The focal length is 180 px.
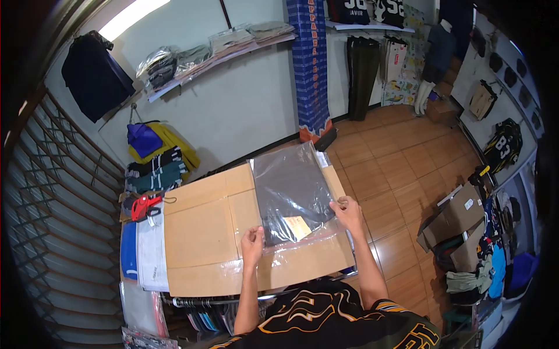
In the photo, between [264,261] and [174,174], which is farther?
[174,174]

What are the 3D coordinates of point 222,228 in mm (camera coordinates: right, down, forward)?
(-203, 191, 642)

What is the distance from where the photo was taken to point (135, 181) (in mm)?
932

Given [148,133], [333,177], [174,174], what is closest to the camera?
[333,177]

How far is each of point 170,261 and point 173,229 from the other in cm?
15.0

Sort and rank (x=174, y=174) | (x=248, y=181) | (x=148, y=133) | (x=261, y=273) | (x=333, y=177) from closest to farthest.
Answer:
(x=261, y=273) → (x=333, y=177) → (x=248, y=181) → (x=174, y=174) → (x=148, y=133)

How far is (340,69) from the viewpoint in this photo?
1496mm

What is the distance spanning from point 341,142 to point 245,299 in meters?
1.810

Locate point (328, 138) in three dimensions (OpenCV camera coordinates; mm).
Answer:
(568, -442, 1845)

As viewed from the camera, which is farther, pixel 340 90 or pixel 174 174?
pixel 340 90

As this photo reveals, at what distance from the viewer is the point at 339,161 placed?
175.2 centimetres

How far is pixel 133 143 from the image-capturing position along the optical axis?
3.660 ft

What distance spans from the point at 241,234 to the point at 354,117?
1.775m

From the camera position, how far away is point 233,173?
2.420 ft

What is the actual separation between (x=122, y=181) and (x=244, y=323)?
6.821 ft

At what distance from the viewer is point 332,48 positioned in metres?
1.347

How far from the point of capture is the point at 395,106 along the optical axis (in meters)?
1.892

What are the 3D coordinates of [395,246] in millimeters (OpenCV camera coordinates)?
(1080, 609, 1265)

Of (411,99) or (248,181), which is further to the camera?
(411,99)

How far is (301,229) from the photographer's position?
57.8 cm

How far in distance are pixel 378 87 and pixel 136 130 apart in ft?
8.414

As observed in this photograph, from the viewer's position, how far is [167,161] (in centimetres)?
101.7

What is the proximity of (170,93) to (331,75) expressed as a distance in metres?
1.538
